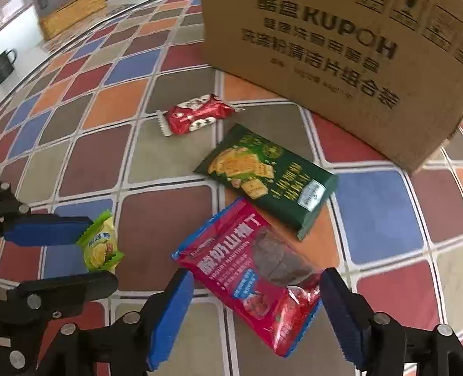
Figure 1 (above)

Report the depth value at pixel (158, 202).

6.1 in

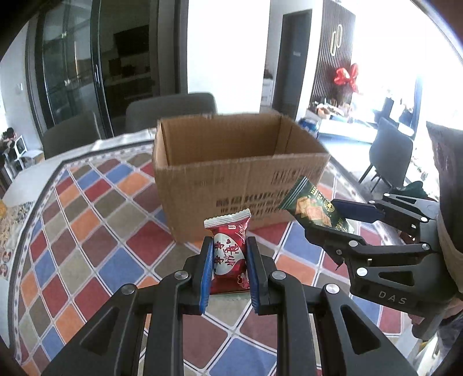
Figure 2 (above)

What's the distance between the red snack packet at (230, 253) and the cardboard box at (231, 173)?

4.2 in

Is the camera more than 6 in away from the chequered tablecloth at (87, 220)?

Yes

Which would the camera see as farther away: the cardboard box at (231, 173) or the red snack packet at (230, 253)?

The cardboard box

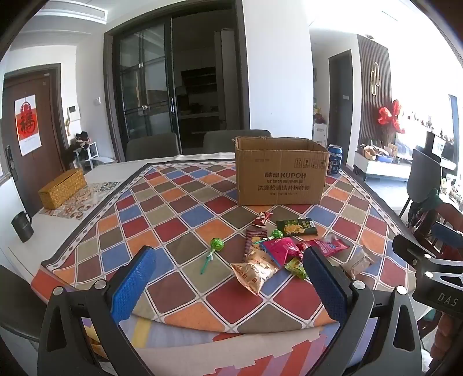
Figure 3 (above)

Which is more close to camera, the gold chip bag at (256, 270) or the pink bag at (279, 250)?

The gold chip bag

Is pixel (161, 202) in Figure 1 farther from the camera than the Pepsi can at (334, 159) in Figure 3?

No

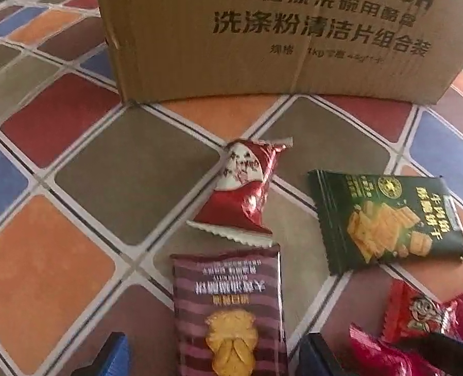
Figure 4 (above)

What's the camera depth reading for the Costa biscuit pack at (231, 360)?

4.0 in

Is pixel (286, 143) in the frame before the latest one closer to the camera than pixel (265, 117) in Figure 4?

No

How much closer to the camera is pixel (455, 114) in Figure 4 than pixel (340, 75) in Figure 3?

80.2 in

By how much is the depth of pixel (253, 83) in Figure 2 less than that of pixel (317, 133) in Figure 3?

79.5 in

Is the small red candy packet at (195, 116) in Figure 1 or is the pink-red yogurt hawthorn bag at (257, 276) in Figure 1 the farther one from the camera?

The small red candy packet

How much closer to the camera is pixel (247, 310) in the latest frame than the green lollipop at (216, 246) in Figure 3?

8.3 in

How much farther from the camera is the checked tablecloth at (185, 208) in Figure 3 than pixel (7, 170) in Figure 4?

12.4 in

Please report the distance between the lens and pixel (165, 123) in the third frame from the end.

10.4 in

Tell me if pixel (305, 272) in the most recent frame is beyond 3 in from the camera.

Yes

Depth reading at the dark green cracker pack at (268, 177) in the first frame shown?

5.7 in

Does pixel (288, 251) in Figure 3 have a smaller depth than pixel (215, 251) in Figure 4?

No

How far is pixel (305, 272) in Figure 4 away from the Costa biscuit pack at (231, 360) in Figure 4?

2.0 in

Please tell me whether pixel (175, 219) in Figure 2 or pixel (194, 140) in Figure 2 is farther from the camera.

Pixel (194, 140) in Figure 2

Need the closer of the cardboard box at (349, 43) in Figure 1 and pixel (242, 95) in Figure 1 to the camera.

The cardboard box at (349, 43) in Figure 1

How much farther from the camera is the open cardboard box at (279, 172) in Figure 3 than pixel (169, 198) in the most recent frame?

10.0 in

